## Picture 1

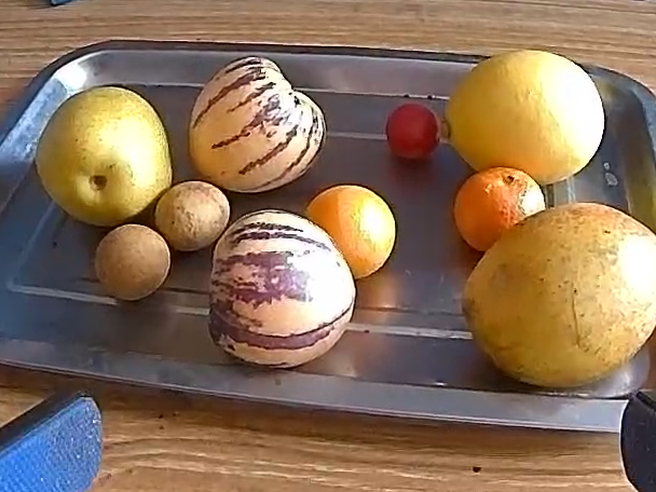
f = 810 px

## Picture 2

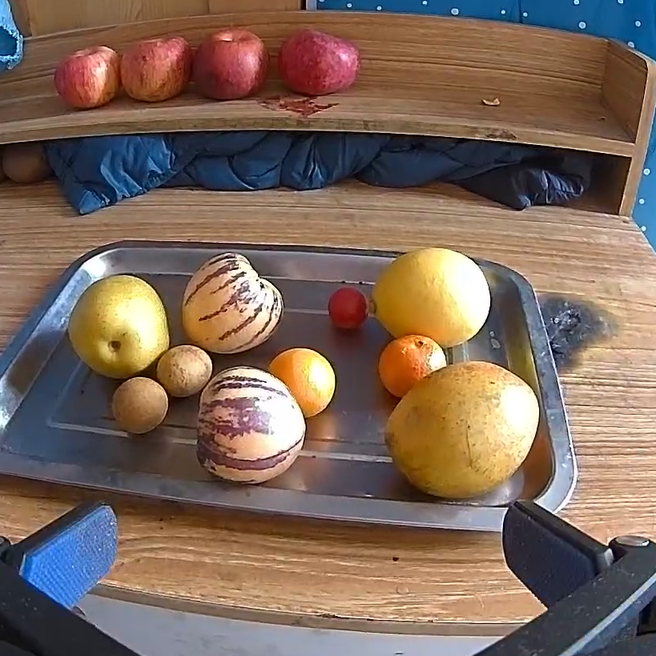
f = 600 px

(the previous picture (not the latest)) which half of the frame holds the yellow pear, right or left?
left
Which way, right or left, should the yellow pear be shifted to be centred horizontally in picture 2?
right
